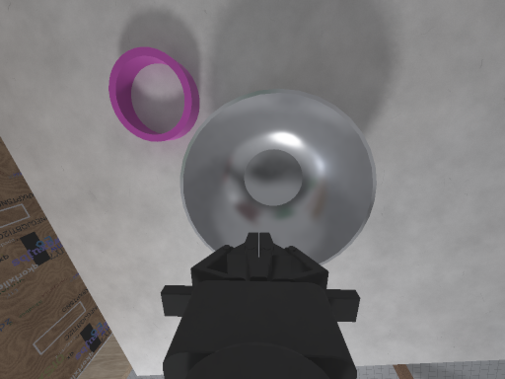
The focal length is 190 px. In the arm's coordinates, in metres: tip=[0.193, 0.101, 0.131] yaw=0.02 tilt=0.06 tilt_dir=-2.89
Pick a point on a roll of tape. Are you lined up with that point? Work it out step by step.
Roll of tape: pixel (124, 86)
Where the gripper would land: (264, 197)
Offset right in the image ≈ -0.156 m
Offset up in the image ≈ 0.131 m
Image right, in the arm's axes = (cos(yaw), sin(yaw)) = (cos(0.02), sin(0.02)) = (1.000, 0.020)
Image up, in the arm's axes = (-sin(yaw), cos(yaw)) = (-0.020, 1.000)
Move = offset right * image right + offset up * image up = -0.156 * (1.000, 0.020) + 0.131 * (-0.020, 1.000) = (-0.159, 0.128) m
New position = tip + move = (0.193, 0.101) + (-0.159, 0.128) = (0.034, 0.229) m
Distance to move = sqrt((-0.159)^2 + 0.128^2) = 0.204 m
Lined up (within 0.02 m)? 0.204 >= 0.02, so no
